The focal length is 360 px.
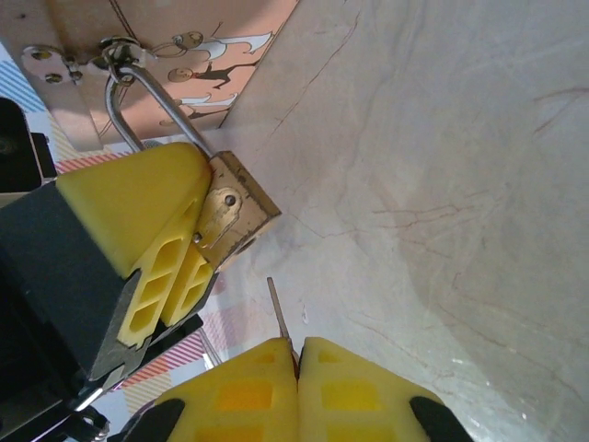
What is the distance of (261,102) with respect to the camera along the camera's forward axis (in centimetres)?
16.4

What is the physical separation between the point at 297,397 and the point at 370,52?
8.2 cm

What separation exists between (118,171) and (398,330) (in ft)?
0.31

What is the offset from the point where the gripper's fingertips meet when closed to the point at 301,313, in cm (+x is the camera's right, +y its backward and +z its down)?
(0.4, -8.8, 1.0)

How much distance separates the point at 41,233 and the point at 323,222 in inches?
3.57

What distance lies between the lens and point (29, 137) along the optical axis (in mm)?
157

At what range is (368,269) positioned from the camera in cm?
11.7

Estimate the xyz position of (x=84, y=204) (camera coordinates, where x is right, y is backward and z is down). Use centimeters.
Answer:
(-5.5, -9.7, -0.5)

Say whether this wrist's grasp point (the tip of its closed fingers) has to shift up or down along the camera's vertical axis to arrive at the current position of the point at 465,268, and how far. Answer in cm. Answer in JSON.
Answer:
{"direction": "up", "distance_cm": 2.5}

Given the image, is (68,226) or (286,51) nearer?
(68,226)

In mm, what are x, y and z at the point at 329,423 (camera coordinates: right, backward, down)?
(6, -57, 32)

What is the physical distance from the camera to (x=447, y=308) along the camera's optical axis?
0.09 m

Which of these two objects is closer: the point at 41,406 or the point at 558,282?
the point at 558,282

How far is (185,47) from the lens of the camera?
0.12m

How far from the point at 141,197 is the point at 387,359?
0.09 m

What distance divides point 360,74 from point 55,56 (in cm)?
9.0

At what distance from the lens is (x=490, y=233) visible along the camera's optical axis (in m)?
0.07

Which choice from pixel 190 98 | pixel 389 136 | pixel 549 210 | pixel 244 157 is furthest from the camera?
pixel 244 157

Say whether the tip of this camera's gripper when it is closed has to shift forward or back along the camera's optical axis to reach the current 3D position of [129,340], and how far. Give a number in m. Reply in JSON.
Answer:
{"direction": "forward", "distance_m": 0.019}

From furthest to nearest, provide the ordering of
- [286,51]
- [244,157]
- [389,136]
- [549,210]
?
[244,157] > [286,51] > [389,136] > [549,210]

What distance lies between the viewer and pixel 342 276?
0.437 ft

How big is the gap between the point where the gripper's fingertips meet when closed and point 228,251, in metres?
0.04

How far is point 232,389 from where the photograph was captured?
2.77 inches

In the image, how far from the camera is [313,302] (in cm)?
16.4

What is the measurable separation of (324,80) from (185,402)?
9.7 centimetres

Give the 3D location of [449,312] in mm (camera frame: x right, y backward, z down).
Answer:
(39, -88, 22)

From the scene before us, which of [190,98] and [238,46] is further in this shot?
[190,98]
